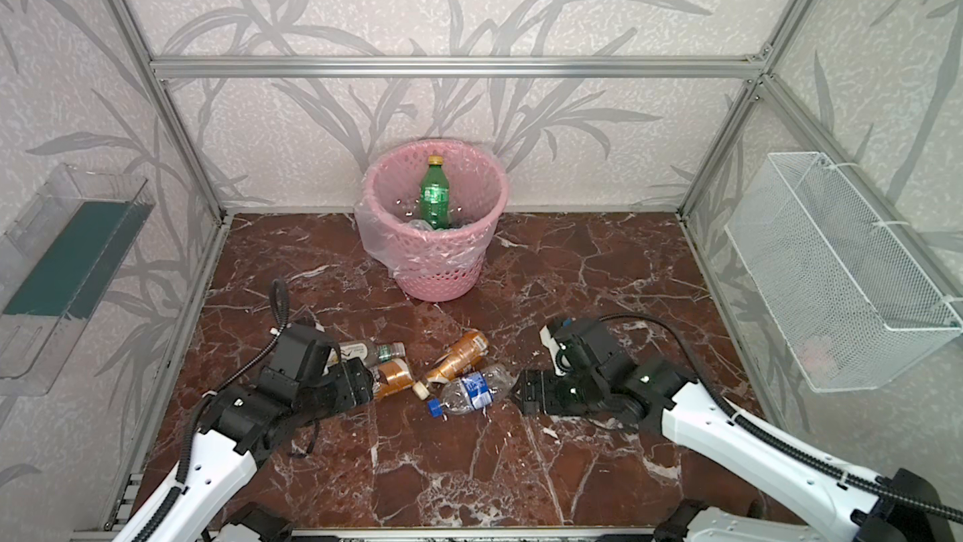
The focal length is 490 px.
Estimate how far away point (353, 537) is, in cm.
78.2
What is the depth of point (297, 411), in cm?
56.5
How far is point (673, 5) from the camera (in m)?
0.905
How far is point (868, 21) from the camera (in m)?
0.773
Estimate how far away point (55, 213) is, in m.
0.749
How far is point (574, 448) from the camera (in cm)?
86.7
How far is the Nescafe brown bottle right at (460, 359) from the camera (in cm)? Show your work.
Edges: (436, 382), (485, 336)
Real size ≈ 12.5 cm
Size in the image = √((485 - 436)² + (382 - 336)²) = 67 px
Depth = focal length × real size / size in the image = 490 × 12.5 / 67 = 91.4 cm
